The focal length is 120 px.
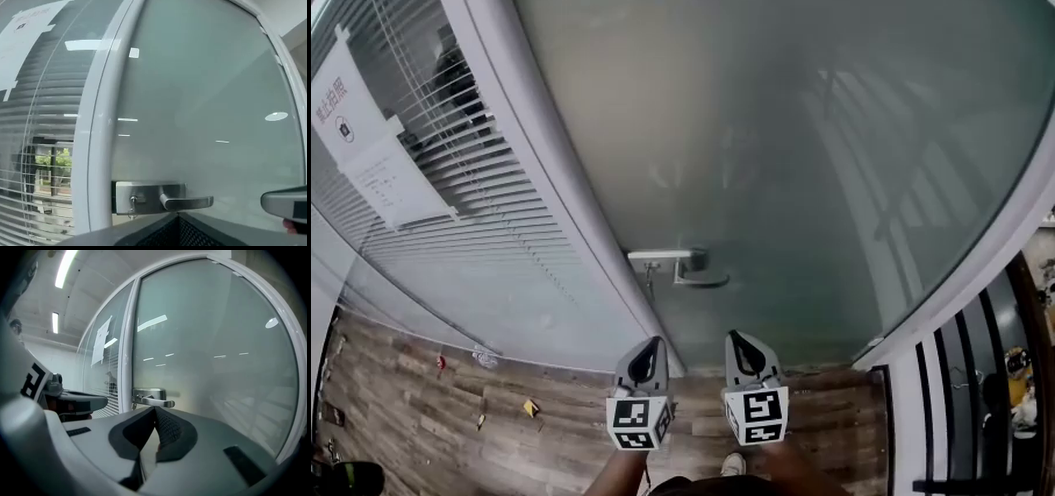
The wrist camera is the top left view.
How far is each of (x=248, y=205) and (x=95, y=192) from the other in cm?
43.0

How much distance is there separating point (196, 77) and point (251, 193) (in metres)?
0.41

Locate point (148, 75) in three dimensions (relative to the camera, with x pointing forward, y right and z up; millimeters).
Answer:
(341, -15, 128)

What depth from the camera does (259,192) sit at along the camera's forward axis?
0.28 m

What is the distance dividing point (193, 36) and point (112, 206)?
589 millimetres

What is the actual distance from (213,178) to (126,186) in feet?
0.73

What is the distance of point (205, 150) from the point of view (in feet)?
0.99

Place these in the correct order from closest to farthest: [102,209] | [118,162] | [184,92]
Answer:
[102,209] → [118,162] → [184,92]

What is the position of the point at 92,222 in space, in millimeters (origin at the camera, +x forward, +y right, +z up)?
(173, -119, -169)

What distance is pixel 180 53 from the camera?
38.9 cm

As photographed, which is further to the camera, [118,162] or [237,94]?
[237,94]

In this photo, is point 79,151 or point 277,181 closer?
point 79,151

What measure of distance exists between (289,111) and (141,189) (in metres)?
0.78

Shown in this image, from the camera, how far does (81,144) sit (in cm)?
21.7

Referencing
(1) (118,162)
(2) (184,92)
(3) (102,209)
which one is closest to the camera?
(3) (102,209)

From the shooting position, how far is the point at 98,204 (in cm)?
18.9

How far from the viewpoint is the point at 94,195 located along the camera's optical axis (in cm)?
19.2

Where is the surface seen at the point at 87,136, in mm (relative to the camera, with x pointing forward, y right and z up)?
(224, -123, -21)

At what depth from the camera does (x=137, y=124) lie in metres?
0.29

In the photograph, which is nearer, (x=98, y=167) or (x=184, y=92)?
(x=98, y=167)

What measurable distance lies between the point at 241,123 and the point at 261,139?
11.3cm

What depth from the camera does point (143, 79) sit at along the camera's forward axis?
1.097ft

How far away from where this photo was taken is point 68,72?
32.0 cm
